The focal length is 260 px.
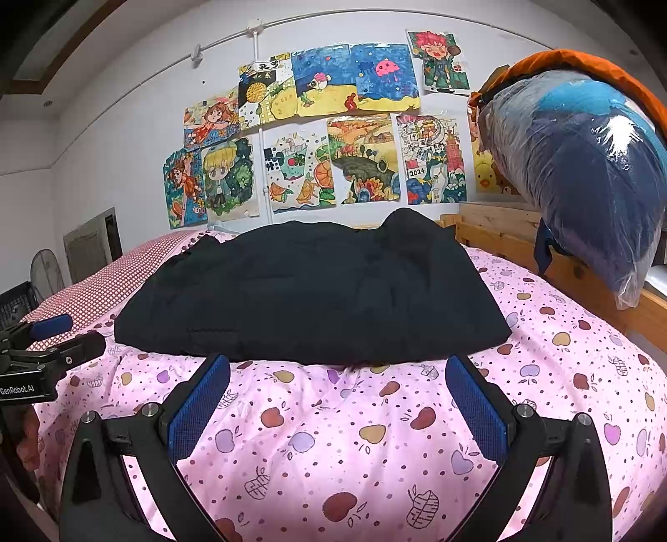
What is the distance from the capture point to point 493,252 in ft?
2.073

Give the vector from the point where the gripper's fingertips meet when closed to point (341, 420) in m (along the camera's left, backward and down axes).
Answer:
(-0.002, -0.039, 0.065)

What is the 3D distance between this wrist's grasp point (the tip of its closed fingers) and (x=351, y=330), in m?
0.105

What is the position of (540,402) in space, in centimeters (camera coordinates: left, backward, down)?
(-15.3, -13.2, 9.1)

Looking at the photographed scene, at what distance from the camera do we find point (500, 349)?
213mm

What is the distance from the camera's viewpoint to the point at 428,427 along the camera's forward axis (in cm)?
14.5

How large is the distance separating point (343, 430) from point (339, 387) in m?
0.061

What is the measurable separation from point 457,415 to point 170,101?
153.7 cm

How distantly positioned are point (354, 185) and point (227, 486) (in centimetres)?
98.6

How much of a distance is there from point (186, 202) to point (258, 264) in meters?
1.014

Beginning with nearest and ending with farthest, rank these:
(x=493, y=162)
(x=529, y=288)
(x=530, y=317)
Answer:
(x=530, y=317) < (x=529, y=288) < (x=493, y=162)

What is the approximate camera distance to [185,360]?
0.257 meters

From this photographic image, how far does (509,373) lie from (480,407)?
14.9 centimetres

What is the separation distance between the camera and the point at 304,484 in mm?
117

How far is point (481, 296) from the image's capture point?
23.5 cm

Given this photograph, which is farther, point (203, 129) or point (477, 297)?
point (203, 129)

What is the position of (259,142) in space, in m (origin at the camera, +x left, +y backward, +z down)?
(0.316, -0.917, -0.570)

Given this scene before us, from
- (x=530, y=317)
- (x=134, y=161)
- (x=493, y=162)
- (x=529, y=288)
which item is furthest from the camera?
(x=134, y=161)

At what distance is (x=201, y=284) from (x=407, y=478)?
0.926 feet

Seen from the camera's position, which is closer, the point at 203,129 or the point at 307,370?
the point at 307,370

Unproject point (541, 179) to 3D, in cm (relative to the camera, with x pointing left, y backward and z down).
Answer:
(-31.1, -27.6, -15.5)

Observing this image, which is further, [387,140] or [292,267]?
[387,140]

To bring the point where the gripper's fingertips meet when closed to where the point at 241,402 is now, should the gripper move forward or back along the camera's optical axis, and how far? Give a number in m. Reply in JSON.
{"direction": "forward", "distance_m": 0.046}

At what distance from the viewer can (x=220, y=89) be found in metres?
0.838

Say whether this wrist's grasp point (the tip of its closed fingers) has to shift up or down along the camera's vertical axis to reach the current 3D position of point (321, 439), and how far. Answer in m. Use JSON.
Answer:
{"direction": "down", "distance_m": 0.070}

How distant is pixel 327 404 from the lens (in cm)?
19.4

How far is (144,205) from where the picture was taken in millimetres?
1037
